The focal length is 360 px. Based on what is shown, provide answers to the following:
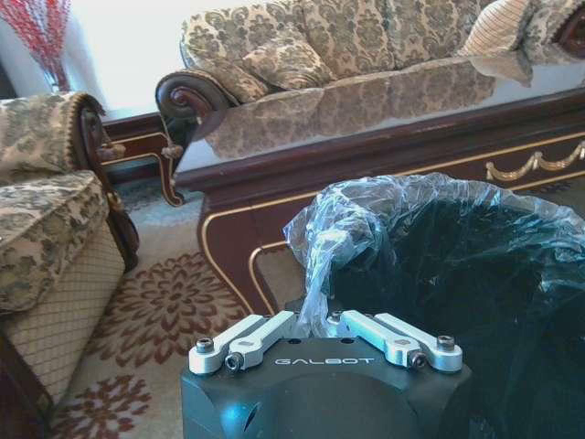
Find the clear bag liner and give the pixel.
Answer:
[342, 230]

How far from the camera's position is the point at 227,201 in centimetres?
67.4

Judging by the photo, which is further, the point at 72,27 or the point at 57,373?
the point at 72,27

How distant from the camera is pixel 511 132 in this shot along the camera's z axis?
2.307 feet

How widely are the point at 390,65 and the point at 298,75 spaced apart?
2.226 feet

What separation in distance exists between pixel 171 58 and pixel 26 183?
1.62m

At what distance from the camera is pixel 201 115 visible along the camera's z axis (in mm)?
1668

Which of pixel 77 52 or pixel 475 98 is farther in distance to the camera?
pixel 77 52

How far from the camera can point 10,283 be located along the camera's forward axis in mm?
681

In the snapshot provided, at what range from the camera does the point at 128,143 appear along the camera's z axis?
1.72 m

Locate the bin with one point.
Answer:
[456,292]

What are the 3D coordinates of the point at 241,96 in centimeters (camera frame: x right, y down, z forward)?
(-25.0, -62.0, 173.2)

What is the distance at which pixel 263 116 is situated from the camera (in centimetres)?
102.3

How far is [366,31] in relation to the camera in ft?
7.09

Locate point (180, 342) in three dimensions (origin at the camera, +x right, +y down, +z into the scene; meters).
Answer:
(-0.307, 0.320, 0.974)

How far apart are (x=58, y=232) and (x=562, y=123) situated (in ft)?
3.60

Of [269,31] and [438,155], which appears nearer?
[438,155]

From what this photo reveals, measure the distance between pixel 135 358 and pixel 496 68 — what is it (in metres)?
1.37

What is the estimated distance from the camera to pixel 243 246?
0.72 m
